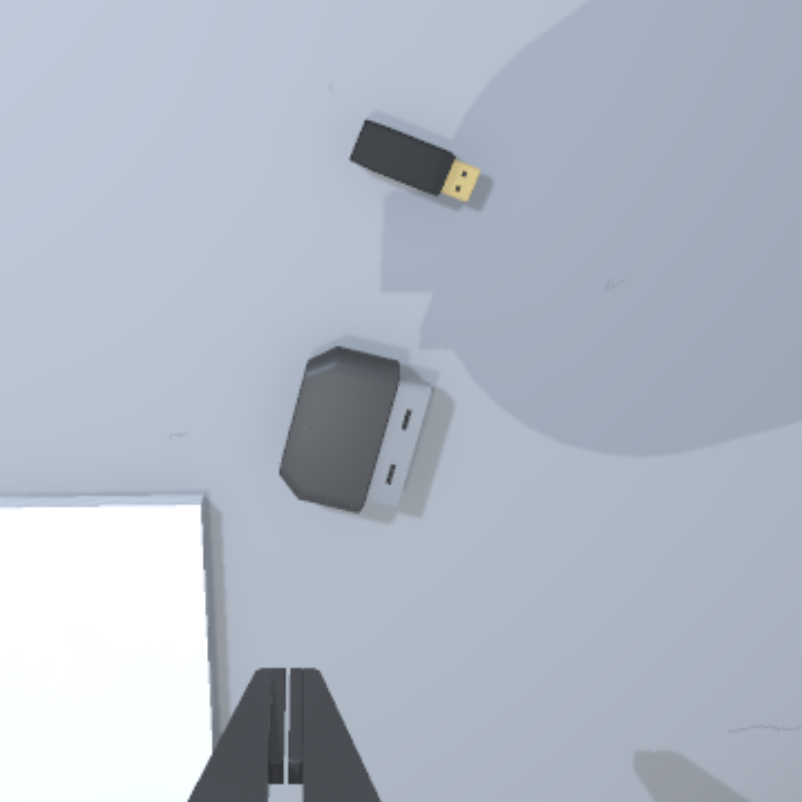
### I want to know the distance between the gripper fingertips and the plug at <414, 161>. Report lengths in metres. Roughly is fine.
roughly 0.12 metres

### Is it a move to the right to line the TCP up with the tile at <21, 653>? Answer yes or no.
No

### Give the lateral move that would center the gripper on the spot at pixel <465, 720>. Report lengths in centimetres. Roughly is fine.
Estimate: 5 centimetres to the right.

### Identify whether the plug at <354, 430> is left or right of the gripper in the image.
From what I can see, right.

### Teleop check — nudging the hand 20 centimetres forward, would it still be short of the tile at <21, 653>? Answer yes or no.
No

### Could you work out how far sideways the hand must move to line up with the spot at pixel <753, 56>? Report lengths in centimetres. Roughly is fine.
Around 10 centimetres to the right.

